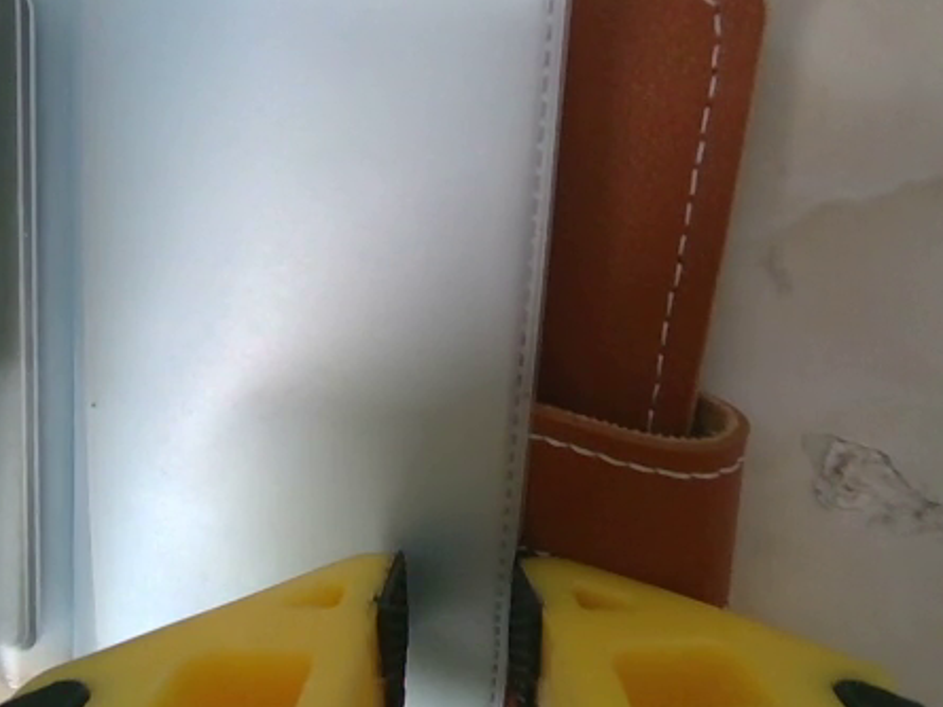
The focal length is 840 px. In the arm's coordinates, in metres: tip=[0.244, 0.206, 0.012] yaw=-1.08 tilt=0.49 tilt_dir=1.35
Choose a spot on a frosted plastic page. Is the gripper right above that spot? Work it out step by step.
Frosted plastic page: pixel (318, 106)
Spot straight below the gripper: (463, 594)
Offset right in the image ≈ -0.010 m
Offset up in the image ≈ 0.054 m
Image right, in the arm's axes = (cos(yaw), sin(yaw)) = (cos(-1.08), sin(-1.08)) = (0.471, -0.882)
Image up, in the arm's axes = (-sin(yaw), cos(yaw)) = (0.882, 0.471)
Move = offset right × image right + offset up × image up = -0.010 × (0.471, -0.882) + 0.054 × (0.882, 0.471) = (0.043, 0.034) m
Goal = tip + move = (0.244, 0.206) + (0.043, 0.034) = (0.287, 0.240) m
Distance to move = √(0.043² + 0.034²) = 0.055 m
Lined up (within 0.02 m)? 0.055 ≥ 0.02, so no
